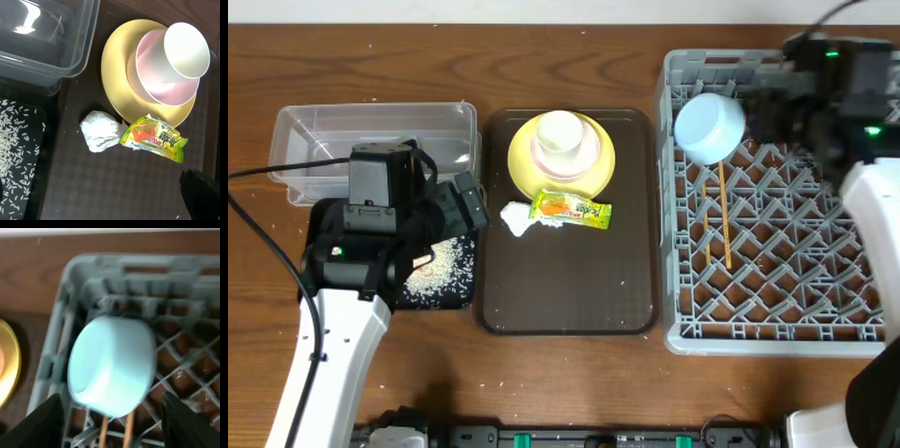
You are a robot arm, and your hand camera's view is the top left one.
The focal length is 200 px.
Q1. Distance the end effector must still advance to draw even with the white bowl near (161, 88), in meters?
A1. 0.228

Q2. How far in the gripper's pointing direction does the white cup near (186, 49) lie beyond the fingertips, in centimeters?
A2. 21.0

